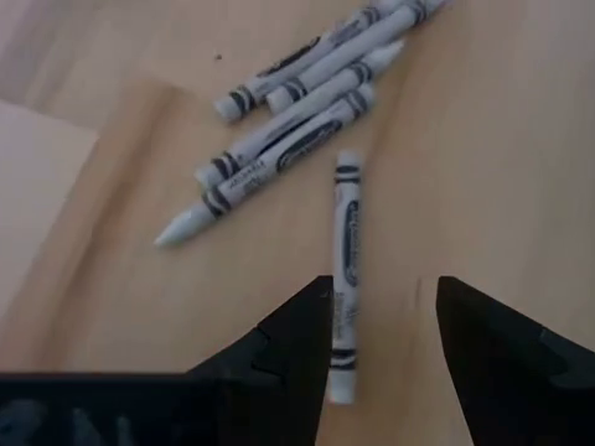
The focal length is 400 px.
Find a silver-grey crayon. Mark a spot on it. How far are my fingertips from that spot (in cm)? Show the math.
Where the fingertips would meet: pixel (389, 297), depth ≈ 11.0 cm
Silver-grey crayon: pixel (346, 273), depth ≈ 13.4 cm
Forward = object depth - fingertip depth = 13.4 - 11.0 = 2.4 cm
Right of the fingertips ≈ -1.2 cm
Down from the fingertips ≈ -0.4 cm
Straight-line distance = √(forward² + right² + down²) = √(2.4² + (-1.2)² + (-0.4)²) = 2.7 cm
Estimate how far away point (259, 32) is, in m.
0.15
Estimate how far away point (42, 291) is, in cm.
12.6
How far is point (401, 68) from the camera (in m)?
0.16
